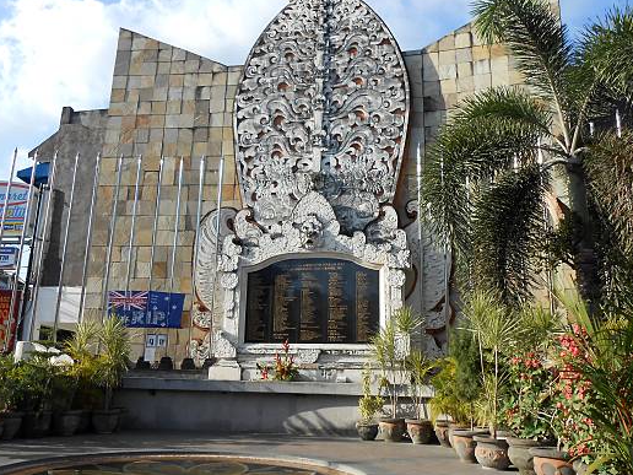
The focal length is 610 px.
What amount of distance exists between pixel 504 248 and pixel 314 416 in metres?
4.03

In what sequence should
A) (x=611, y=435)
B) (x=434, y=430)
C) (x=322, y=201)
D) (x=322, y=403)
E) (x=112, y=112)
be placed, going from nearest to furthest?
(x=611, y=435) < (x=434, y=430) < (x=322, y=403) < (x=322, y=201) < (x=112, y=112)

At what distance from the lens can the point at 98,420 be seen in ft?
30.7

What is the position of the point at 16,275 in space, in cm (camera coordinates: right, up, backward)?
(-596, -76, -1200)

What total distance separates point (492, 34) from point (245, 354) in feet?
22.1

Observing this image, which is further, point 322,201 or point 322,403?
point 322,201

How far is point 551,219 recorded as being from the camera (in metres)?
10.1

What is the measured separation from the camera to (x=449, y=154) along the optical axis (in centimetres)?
840

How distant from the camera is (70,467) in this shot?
6.14 metres

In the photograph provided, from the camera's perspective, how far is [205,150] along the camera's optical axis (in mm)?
13414

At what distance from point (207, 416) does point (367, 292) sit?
3549 millimetres

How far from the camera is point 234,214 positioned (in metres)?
12.8

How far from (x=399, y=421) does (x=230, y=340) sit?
3665 millimetres

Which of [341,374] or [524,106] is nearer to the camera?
[524,106]

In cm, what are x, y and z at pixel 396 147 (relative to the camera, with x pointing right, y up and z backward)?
(163, 182, -1245)

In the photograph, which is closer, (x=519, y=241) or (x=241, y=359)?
(x=519, y=241)

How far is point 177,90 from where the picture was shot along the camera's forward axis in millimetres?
14014

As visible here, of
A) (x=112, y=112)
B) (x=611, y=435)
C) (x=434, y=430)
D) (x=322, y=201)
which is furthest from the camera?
(x=112, y=112)

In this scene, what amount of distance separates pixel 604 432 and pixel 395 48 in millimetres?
10272

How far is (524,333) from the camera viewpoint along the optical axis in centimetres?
667

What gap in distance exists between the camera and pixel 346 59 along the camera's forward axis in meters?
13.1

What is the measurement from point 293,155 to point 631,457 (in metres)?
9.49

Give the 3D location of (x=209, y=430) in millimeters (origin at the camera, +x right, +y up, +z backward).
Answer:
(-1754, -3144, -9972)
